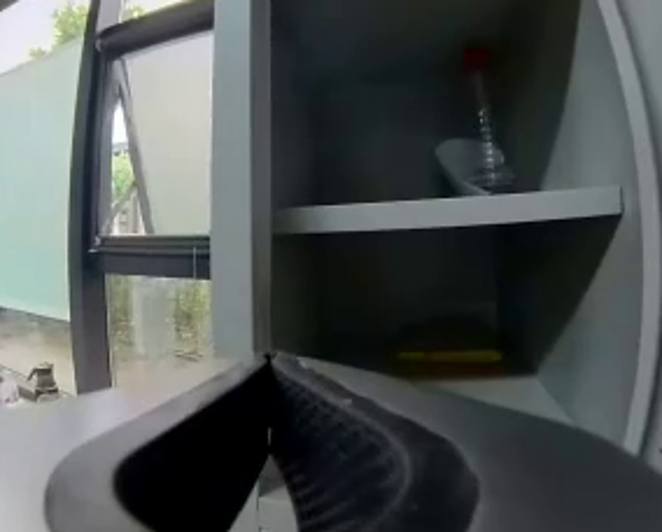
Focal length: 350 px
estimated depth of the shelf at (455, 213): 24.7 cm
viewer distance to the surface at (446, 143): 47.7 cm
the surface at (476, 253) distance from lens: 57.8 cm
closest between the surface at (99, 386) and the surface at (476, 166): the surface at (476, 166)
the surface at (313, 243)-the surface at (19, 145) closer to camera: the surface at (313, 243)
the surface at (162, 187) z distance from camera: 113.1 cm
